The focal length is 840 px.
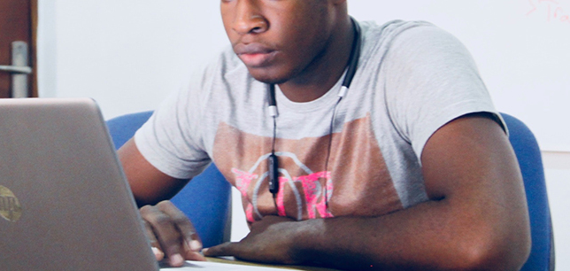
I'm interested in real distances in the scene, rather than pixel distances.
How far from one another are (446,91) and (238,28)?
0.31m

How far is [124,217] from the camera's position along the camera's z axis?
68 centimetres

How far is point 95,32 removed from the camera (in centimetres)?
298

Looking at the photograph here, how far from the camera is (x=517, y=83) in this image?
208cm

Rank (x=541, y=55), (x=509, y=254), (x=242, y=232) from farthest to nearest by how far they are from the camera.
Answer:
(x=242, y=232) → (x=541, y=55) → (x=509, y=254)

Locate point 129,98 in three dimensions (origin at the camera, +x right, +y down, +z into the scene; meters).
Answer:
(-0.54, -0.13, 2.91)

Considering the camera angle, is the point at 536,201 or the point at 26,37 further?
the point at 26,37

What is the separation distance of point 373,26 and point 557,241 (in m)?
0.93

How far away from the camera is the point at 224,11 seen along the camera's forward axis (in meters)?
1.28

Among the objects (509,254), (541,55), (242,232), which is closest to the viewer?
(509,254)

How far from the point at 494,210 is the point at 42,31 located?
88.2 inches

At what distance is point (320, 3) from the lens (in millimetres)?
1280

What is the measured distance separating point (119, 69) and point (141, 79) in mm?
116

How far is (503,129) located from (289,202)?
1.12ft

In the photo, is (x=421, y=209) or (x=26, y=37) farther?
(x=26, y=37)

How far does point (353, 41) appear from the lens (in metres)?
1.37

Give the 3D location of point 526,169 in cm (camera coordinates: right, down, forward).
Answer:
(34, 5, 126)

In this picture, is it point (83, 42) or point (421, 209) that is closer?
point (421, 209)

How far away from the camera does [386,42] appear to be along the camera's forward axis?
1325mm

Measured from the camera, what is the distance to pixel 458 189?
1049 mm

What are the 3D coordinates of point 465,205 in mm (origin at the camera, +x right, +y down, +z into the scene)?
(212, 82, 1030)

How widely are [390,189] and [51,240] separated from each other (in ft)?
2.15

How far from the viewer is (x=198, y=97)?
1.46 meters
